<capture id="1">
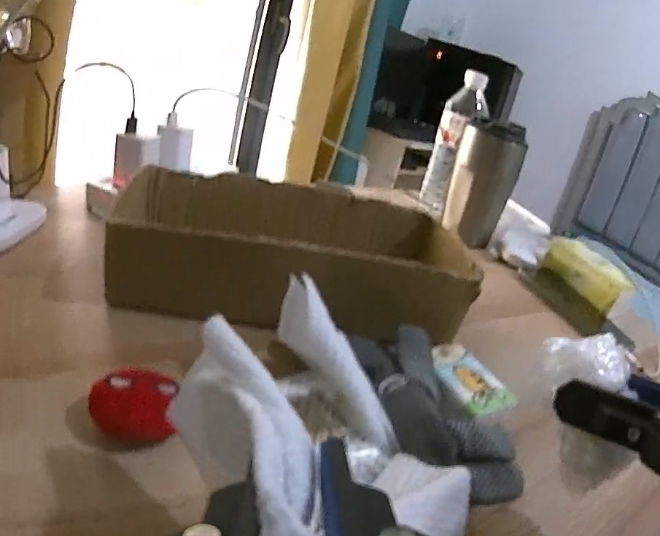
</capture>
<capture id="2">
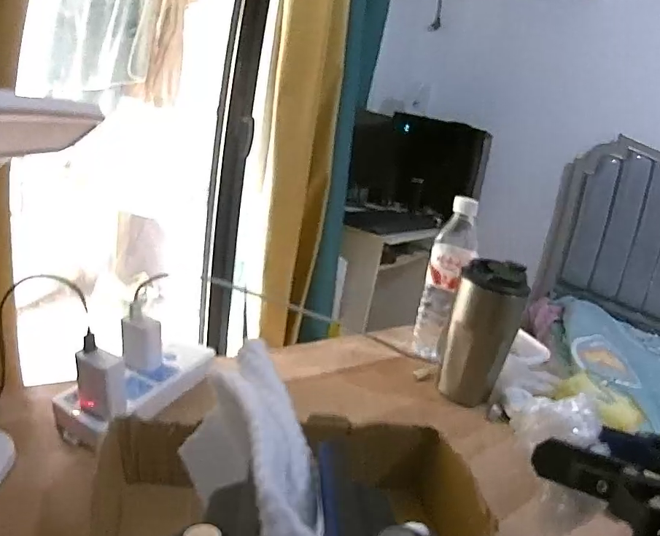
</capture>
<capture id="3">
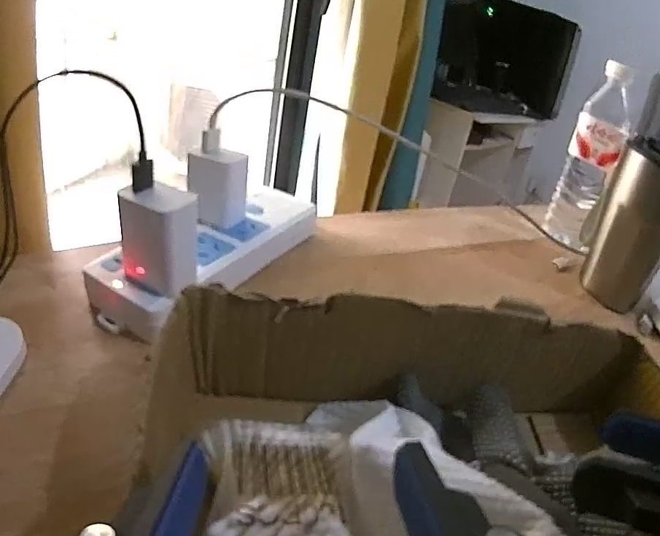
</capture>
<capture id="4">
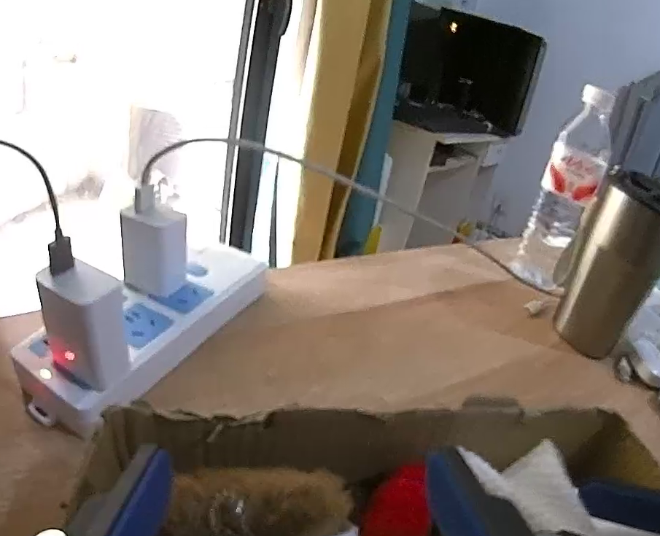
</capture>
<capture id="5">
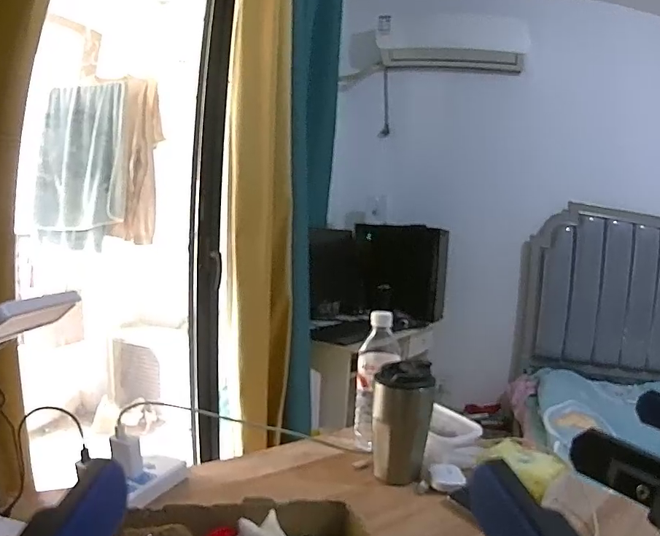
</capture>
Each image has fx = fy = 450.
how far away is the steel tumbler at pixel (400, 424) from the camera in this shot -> 0.569 metres
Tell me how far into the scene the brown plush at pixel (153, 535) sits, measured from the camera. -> 0.350 metres
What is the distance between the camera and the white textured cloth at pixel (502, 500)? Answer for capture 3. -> 0.119 metres
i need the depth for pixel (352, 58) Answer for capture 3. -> 0.862 metres
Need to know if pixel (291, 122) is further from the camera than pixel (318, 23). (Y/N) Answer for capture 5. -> N
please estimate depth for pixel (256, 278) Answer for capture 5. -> 1.189 metres
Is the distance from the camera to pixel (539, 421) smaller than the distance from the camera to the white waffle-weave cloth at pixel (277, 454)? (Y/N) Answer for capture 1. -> N
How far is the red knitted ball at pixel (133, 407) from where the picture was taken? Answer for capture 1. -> 0.183 metres
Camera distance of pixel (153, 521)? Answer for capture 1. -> 0.158 metres
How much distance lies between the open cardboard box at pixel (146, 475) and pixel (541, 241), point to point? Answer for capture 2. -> 2.201 metres
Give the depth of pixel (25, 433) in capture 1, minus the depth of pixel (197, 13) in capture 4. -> -1.166 metres
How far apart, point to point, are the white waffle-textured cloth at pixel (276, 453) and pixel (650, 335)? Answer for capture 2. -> 2.246 metres
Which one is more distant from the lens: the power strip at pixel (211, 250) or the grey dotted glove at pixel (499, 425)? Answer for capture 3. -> the power strip
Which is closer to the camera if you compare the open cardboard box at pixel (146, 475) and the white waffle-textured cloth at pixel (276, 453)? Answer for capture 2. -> the white waffle-textured cloth
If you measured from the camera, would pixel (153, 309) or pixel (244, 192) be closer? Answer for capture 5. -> pixel (244, 192)
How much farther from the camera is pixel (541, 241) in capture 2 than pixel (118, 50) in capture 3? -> 0.697 metres
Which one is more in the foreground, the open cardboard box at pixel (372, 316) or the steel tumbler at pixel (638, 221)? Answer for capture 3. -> the open cardboard box
